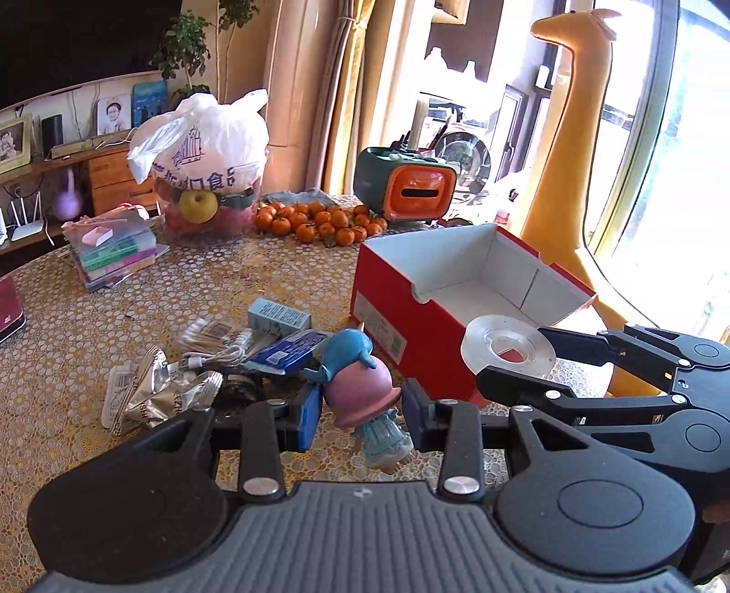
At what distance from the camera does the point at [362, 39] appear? 125.1 centimeters
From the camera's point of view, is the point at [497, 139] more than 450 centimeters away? No
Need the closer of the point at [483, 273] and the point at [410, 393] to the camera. The point at [410, 393]
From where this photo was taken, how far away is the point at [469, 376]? 29.4 centimeters
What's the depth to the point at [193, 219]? 50.8 centimeters
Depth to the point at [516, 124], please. 226.5 centimeters
